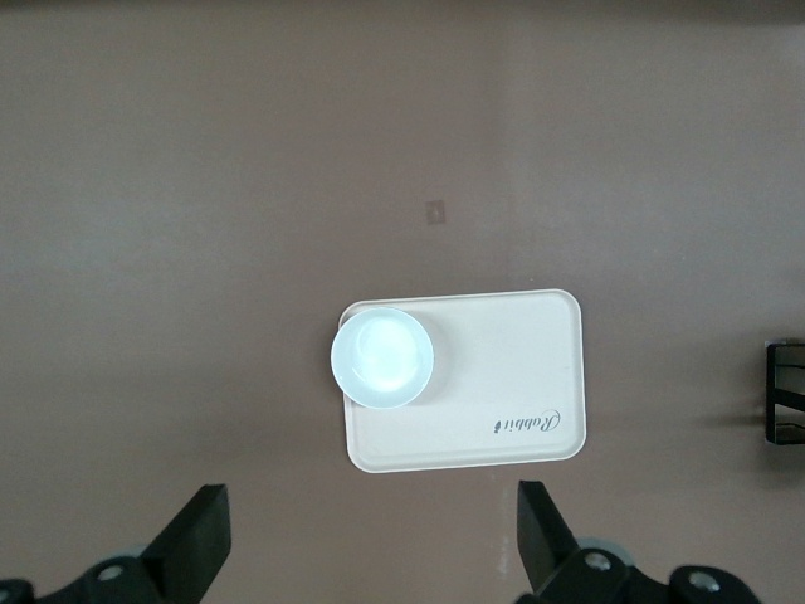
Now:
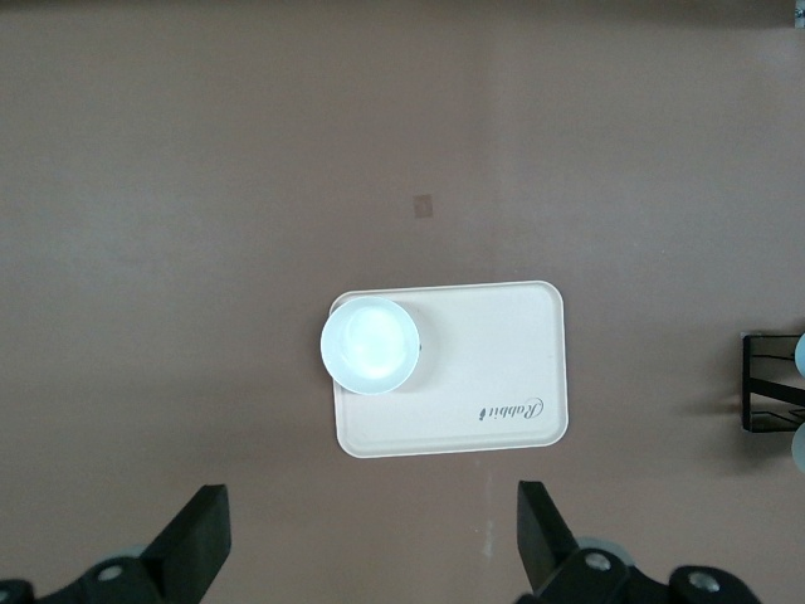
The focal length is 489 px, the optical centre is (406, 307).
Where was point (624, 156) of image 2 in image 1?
[644, 159]
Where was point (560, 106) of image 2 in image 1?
[577, 107]
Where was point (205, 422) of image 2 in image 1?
[211, 436]
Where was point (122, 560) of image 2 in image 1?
on the gripper
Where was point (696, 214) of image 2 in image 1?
[718, 219]
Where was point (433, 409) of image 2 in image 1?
[446, 422]
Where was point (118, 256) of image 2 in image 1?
[120, 265]
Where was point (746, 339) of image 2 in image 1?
[770, 348]
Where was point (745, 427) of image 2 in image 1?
[769, 439]
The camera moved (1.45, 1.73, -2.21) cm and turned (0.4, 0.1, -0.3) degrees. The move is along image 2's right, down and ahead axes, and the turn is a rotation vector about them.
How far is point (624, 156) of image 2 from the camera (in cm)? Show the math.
Same point in image 1: (644, 159)
Lens distortion: small
With the camera's turn undone = (644, 159) rotated by (-0.4, -0.1, 0.3) degrees = (643, 164)
Shift in x = 643 − 624 = 19 px
Pixels from centre = 643 − 406 = 237 px
Depth = (focal length × move right − pixels from centre × move ahead) ÷ shift = (489 × 1.45 − 237 × (-2.21)) ÷ 19 = (709.05 − (-523.77)) ÷ 19 = 1232.82 ÷ 19 = 64.9 cm
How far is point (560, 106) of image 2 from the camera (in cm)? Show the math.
Same point in image 1: (577, 107)
Lens distortion: small
With the camera's turn undone = (577, 107) rotated by (-0.4, -0.1, 0.3) degrees = (577, 112)
Shift in x = 577 − 560 = 17 px
Pixels from centre = 577 − 406 = 171 px
Depth = (focal length × move right − pixels from centre × move ahead) ÷ shift = (489 × 1.45 − 171 × (-2.21)) ÷ 17 = (709.05 − (-377.91)) ÷ 17 = 1086.96 ÷ 17 = 63.9 cm
